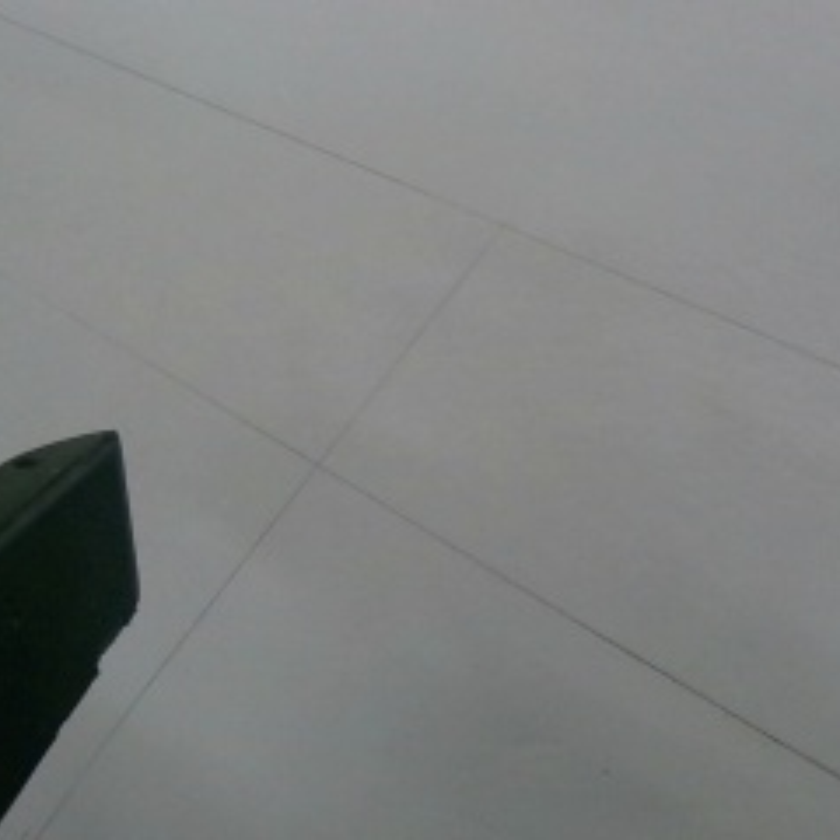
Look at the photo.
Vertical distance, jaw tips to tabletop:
8 cm
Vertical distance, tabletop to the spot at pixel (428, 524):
0 cm
